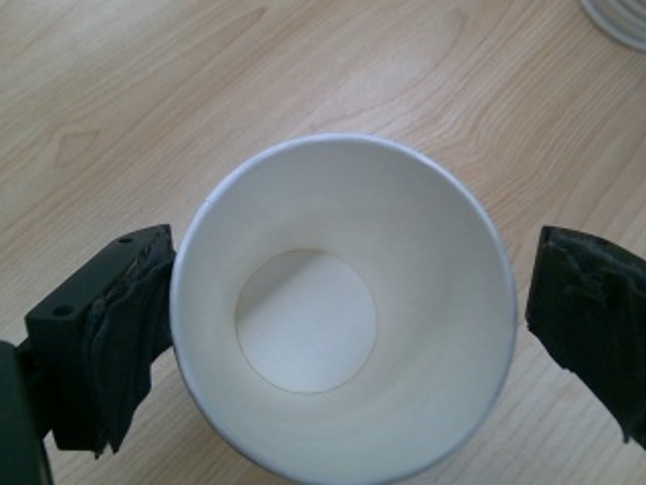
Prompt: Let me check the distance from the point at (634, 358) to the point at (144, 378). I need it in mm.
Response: 83 mm

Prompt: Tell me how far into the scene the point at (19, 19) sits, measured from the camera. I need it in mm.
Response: 181 mm

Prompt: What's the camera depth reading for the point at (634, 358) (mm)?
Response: 72 mm

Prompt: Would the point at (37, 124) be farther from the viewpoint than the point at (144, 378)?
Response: yes

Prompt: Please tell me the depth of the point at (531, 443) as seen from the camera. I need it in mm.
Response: 168 mm

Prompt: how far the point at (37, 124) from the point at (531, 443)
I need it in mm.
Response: 230 mm

